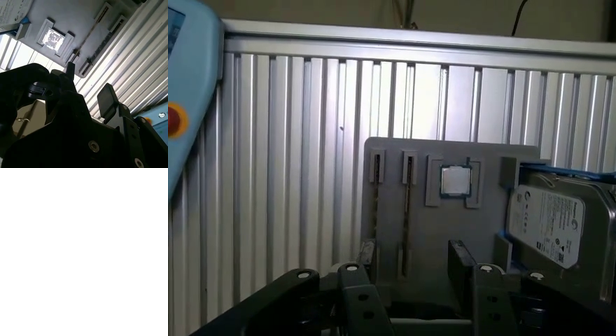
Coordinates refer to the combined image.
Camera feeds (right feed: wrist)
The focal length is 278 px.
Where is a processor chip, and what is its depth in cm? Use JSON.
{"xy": [455, 181], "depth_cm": 31.1}
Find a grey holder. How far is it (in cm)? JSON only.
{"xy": [486, 154], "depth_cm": 32.1}
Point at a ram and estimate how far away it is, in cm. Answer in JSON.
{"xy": [407, 190], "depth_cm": 31.6}
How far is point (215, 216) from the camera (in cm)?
32.7
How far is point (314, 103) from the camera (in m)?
0.319
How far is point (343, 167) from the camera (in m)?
0.326
